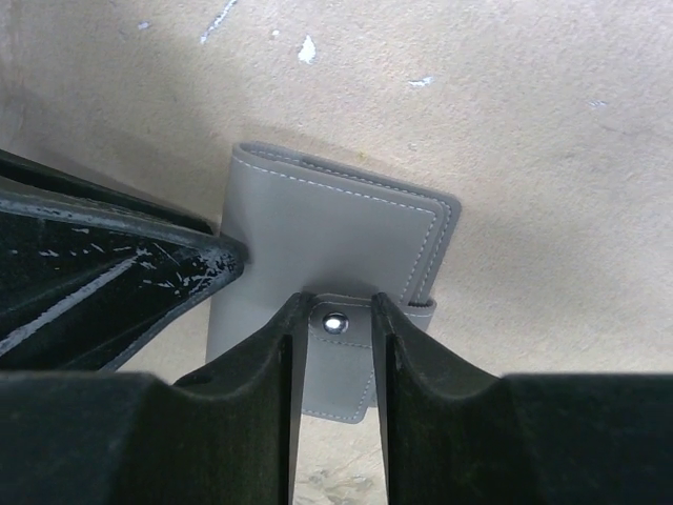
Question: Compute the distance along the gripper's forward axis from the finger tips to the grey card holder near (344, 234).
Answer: 18 mm.

